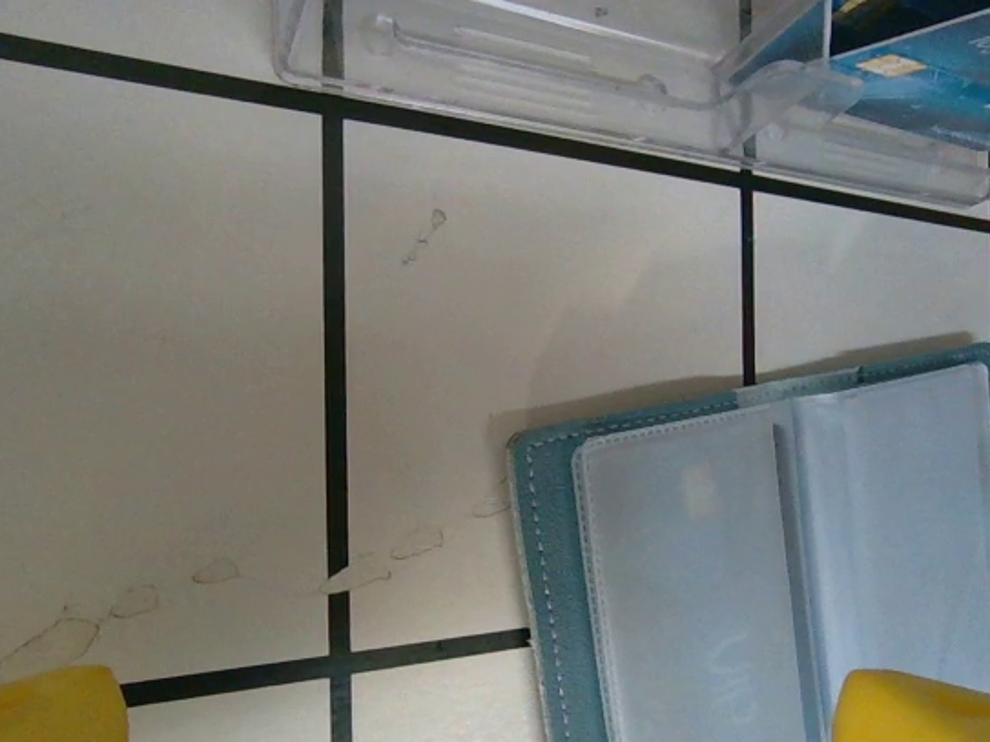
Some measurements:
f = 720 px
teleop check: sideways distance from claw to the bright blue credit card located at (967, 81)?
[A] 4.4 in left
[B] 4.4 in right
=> [B] 4.4 in right
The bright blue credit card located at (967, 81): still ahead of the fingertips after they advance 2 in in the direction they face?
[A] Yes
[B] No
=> [A] Yes
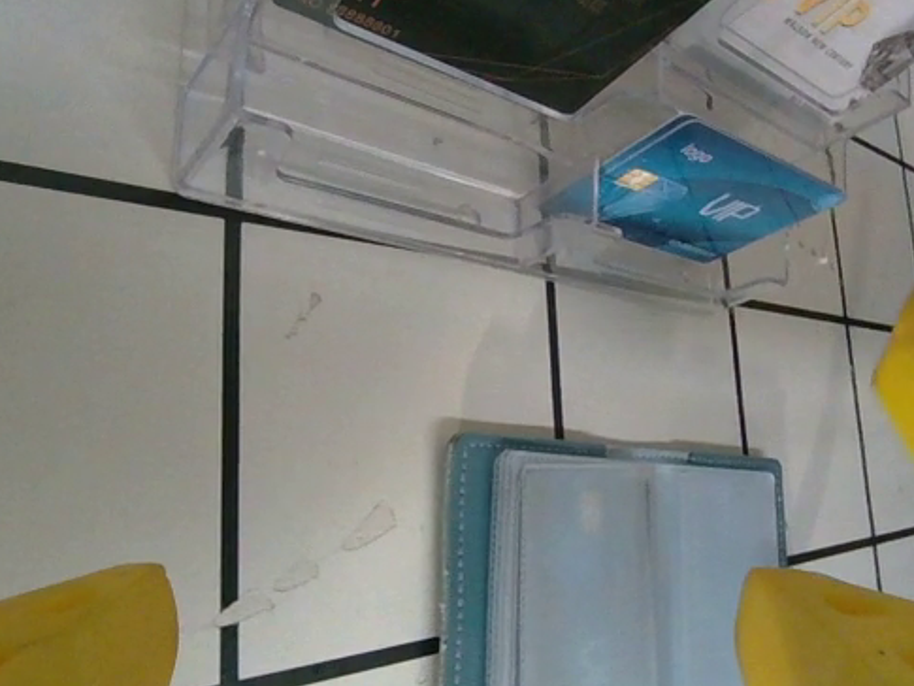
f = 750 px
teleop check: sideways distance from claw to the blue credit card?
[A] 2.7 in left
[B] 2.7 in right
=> [B] 2.7 in right
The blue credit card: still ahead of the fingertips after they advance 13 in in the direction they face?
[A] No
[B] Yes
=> [A] No
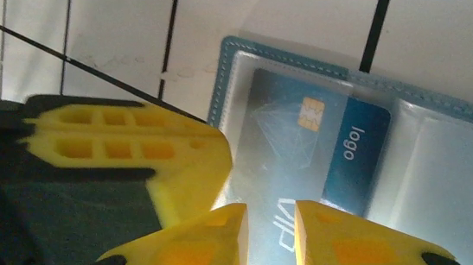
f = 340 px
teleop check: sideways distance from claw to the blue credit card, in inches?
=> 0.6 in right
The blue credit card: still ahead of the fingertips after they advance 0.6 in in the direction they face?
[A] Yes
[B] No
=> [A] Yes
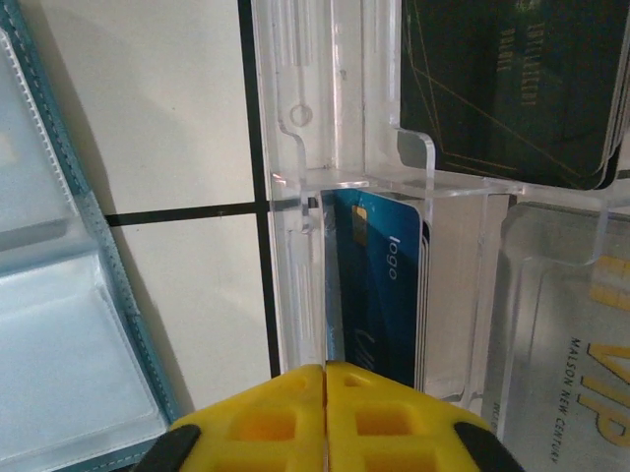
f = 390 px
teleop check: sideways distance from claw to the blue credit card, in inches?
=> 0.6 in right
